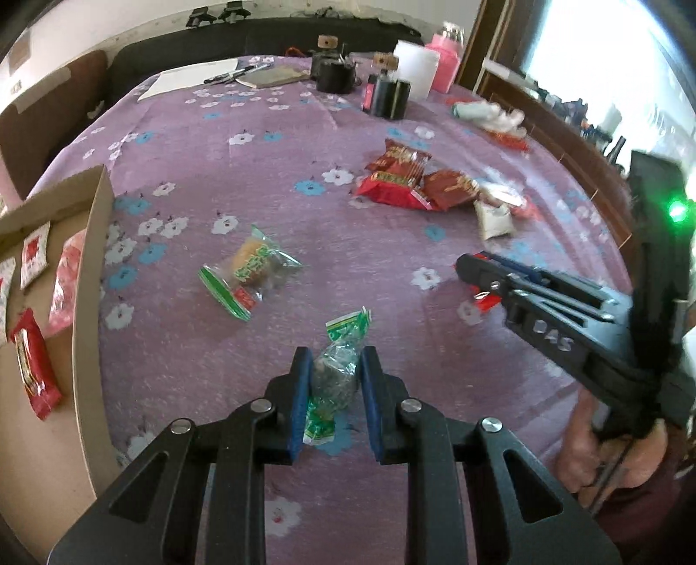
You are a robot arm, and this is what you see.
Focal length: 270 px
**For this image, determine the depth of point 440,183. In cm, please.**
about 21.0 centimetres

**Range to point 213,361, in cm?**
about 12.4 centimetres

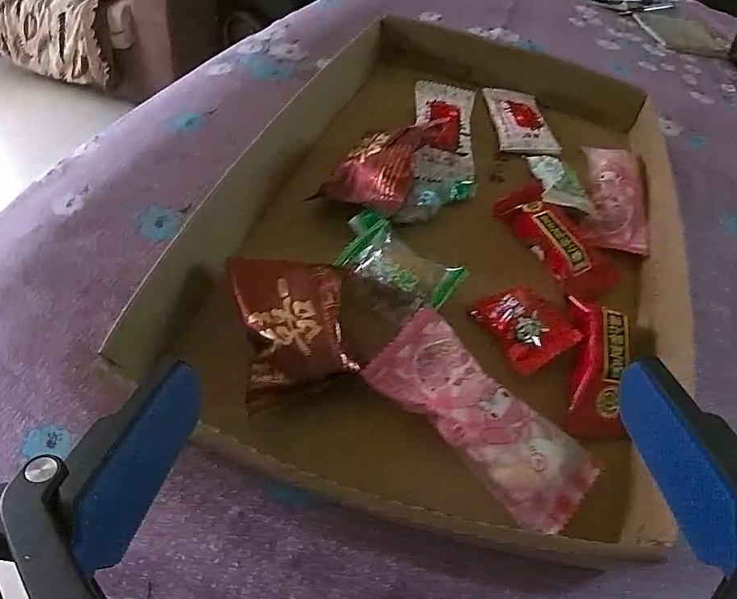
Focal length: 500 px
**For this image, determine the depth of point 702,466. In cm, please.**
about 7.0 centimetres

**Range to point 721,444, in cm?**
about 7.1 centimetres

